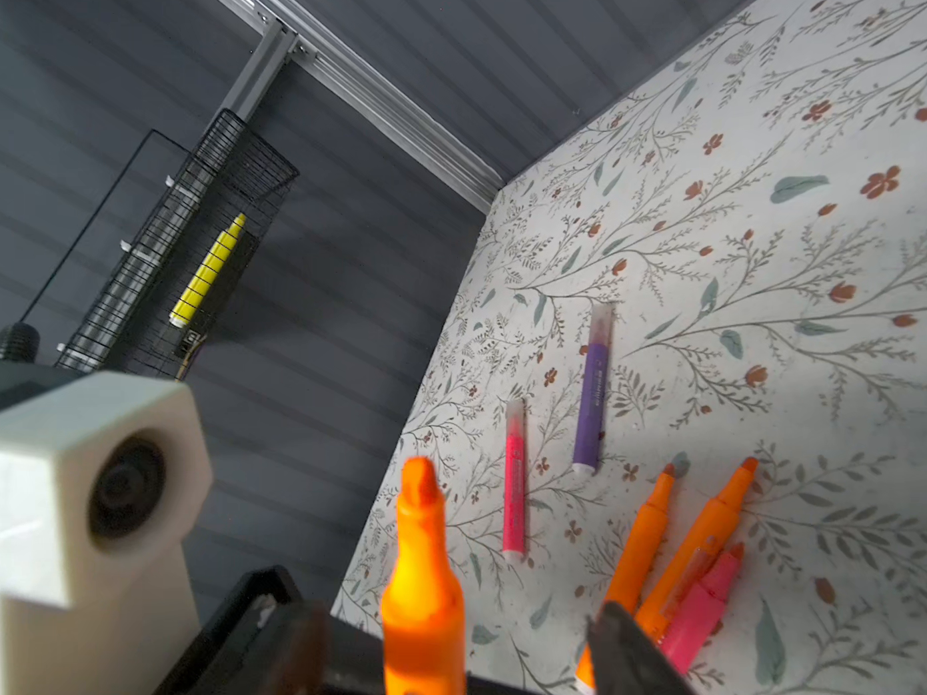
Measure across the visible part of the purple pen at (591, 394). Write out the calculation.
True size ≈ 13.4 cm
Opposite edges: (584, 473), (601, 303)
Apparent size = √((601 − 584)² + (473 − 303)²) = 171 px
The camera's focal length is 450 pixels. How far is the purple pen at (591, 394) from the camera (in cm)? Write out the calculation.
Distance from the camera = focal length × true size / apparent size = 450 × 13.4 / 171 = 35.3 cm
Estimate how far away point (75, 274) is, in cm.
50.7
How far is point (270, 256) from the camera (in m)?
0.613
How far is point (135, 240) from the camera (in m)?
0.519
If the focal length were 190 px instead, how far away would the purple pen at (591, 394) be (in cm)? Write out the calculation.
Distance from the camera = focal length × true size / apparent size = 190 × 13.4 / 171 = 14.9 cm
